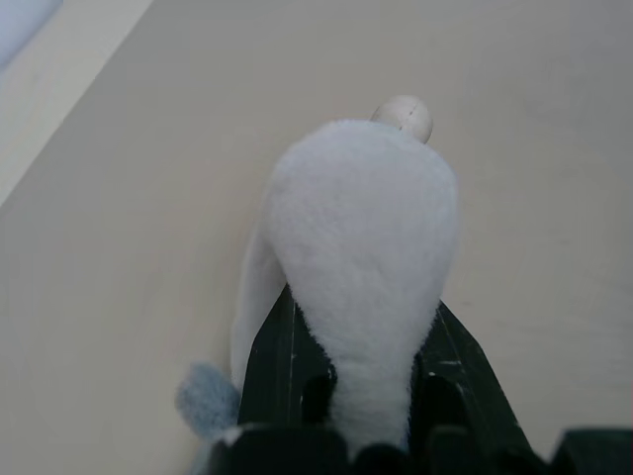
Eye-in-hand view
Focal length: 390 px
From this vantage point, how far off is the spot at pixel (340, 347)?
6.2 centimeters
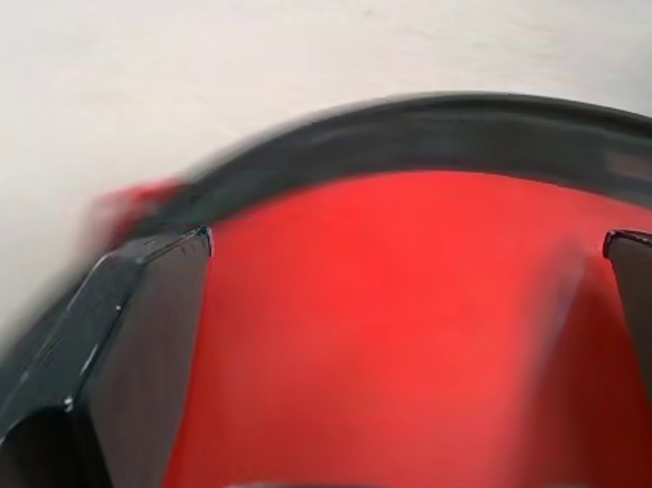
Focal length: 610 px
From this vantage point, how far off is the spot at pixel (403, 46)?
17.8 centimeters
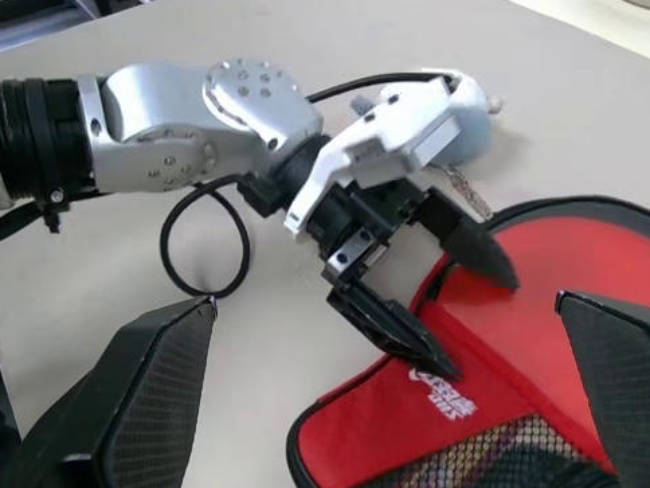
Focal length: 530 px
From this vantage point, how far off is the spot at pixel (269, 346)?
32.4 centimeters
